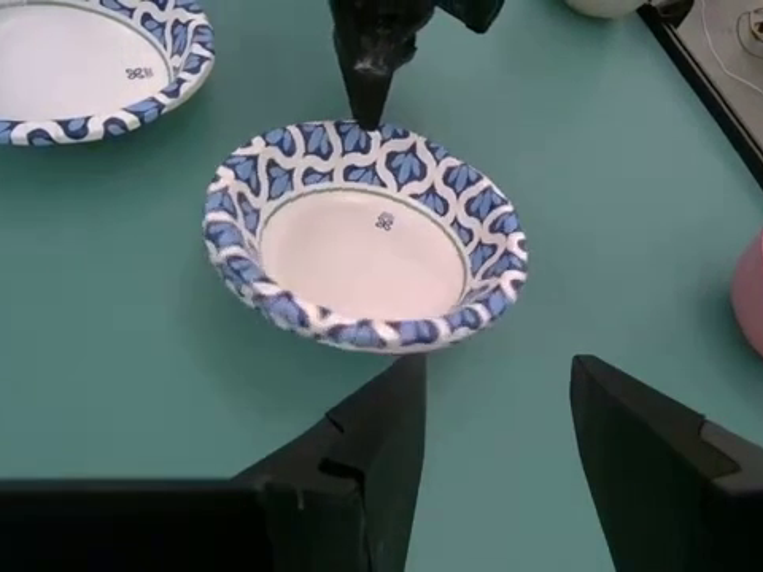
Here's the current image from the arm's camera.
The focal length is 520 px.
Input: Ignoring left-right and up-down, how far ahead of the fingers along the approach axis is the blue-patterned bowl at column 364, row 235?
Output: 0.25 m.
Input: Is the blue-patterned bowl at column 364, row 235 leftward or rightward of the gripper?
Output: Left.
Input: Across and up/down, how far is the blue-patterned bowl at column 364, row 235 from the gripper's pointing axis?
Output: Left: 0.07 m; down: 0.03 m.
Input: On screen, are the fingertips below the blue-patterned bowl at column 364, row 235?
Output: Yes.
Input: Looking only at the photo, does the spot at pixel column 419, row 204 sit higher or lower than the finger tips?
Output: Higher.
